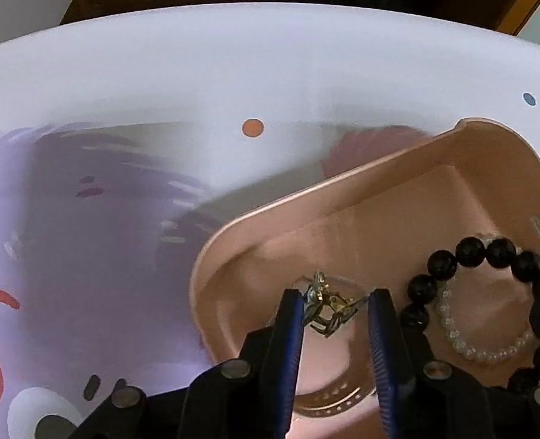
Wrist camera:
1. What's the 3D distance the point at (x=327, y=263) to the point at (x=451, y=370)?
About 10.6 cm.
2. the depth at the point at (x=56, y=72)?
The point at (x=56, y=72) sits about 22.0 cm away.
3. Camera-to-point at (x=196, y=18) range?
About 23.2 cm.
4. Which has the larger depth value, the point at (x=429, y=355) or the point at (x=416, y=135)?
Looks like the point at (x=416, y=135).
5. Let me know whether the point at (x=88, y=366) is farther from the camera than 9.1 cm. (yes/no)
Yes.
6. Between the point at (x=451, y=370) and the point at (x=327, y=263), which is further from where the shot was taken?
I'd go with the point at (x=327, y=263).
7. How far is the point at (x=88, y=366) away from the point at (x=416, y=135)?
That's roughly 22.7 cm.
